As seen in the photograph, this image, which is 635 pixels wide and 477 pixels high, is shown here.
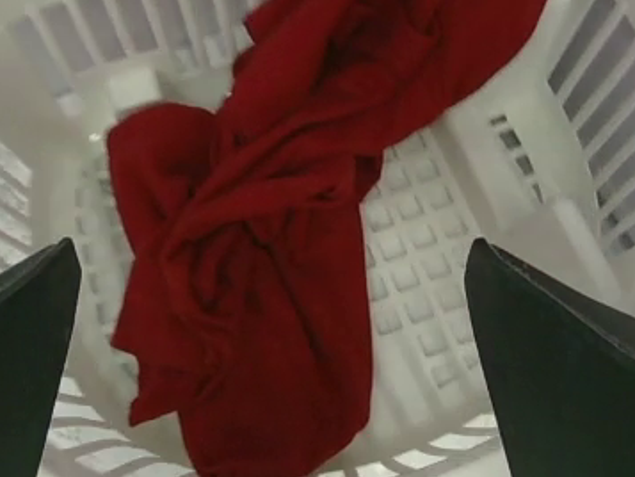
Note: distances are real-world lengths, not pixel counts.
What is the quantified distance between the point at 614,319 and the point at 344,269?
342 millimetres

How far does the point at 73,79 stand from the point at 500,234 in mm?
306

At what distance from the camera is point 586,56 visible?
0.425m

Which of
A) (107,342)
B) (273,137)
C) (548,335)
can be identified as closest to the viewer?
(548,335)

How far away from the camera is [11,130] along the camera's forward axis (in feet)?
1.440

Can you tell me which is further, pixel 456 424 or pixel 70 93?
pixel 70 93

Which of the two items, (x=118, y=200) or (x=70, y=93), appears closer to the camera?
(x=118, y=200)

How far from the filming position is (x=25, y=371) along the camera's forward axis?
0.120 meters

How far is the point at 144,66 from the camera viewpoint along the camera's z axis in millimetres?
480

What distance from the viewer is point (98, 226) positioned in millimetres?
480

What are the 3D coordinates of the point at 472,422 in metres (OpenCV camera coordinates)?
(0.090, 0.106, 0.424)

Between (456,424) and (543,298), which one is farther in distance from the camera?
(456,424)

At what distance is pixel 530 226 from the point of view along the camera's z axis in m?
0.411

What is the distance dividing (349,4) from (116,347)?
0.805 ft

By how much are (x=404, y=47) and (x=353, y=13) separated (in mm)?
38

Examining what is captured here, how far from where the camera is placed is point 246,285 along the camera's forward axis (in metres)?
0.428

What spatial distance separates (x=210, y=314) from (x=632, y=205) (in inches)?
9.84

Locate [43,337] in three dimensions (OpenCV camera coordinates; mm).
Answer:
(-51, 18, 129)

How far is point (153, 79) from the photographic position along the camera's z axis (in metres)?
0.480

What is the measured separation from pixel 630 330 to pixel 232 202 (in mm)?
309

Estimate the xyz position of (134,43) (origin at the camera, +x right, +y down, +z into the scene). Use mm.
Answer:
(-128, -136, 469)

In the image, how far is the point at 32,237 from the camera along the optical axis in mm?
453

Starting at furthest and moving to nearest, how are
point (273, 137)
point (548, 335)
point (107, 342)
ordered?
point (107, 342) → point (273, 137) → point (548, 335)
